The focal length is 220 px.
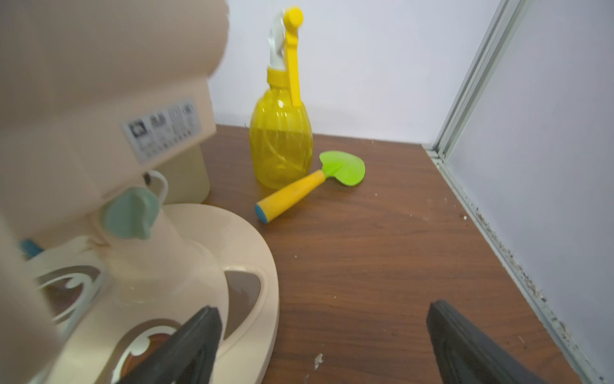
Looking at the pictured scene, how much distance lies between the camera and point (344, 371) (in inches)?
6.85

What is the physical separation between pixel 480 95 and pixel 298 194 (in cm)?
40.9

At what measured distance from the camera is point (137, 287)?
156 mm

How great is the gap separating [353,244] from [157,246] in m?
0.20

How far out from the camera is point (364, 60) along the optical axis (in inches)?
15.64

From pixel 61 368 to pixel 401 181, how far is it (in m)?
0.41

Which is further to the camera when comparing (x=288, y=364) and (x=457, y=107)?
(x=457, y=107)

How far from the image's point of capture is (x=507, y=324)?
214 millimetres

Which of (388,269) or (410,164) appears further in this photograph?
(410,164)

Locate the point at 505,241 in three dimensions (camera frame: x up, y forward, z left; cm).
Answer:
(-7.3, 34.9, -31.5)

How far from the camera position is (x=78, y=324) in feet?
0.48

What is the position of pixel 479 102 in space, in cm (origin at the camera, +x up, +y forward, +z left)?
(16.5, 41.9, -32.7)

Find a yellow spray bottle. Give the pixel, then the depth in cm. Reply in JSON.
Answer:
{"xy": [280, 146], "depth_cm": 27.4}

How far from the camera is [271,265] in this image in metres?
0.20

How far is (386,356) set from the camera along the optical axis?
0.18 metres

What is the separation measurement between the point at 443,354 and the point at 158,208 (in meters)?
0.17

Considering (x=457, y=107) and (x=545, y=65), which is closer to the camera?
(x=545, y=65)

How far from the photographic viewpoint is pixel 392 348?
0.619ft
